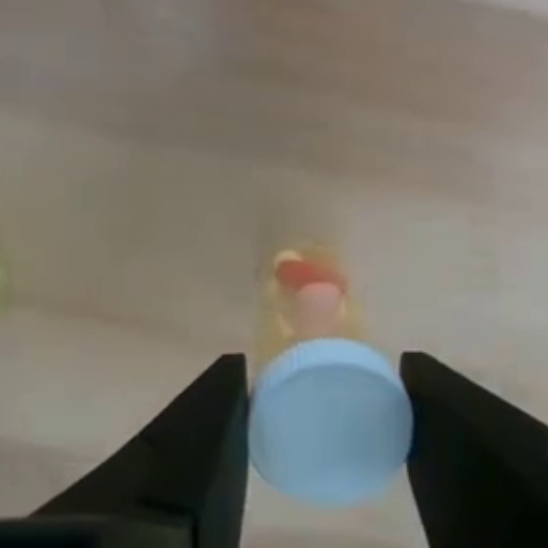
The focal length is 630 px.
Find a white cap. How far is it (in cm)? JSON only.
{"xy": [332, 407], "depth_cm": 9.6}
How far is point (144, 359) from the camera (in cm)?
17.4
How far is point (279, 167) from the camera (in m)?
0.15
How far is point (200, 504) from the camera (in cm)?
6.0
